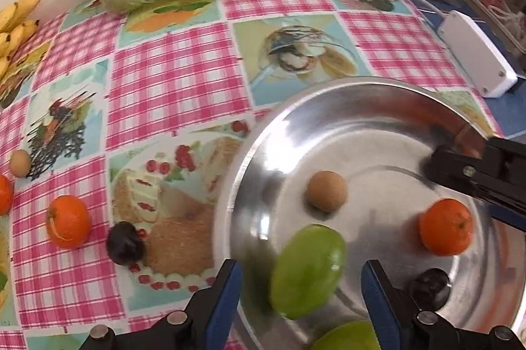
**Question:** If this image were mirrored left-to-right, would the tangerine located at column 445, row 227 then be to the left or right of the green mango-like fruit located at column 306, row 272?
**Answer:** Left.

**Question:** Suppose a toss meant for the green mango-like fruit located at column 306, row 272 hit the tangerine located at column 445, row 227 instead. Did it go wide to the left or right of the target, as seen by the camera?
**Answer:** Right.

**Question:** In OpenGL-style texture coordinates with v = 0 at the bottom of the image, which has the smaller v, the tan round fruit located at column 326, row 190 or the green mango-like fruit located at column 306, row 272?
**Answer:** The green mango-like fruit.

